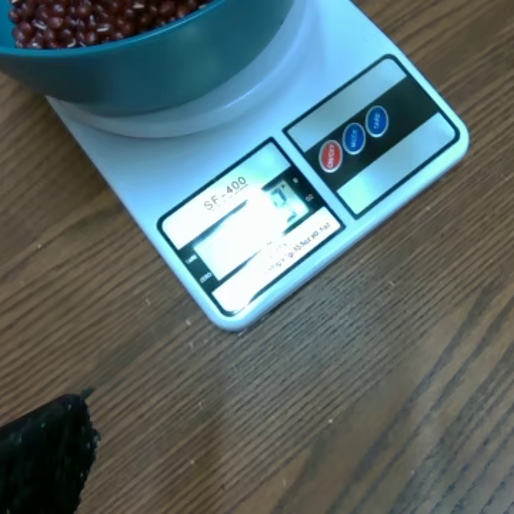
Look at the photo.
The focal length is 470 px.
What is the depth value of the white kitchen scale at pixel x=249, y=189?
0.214 m
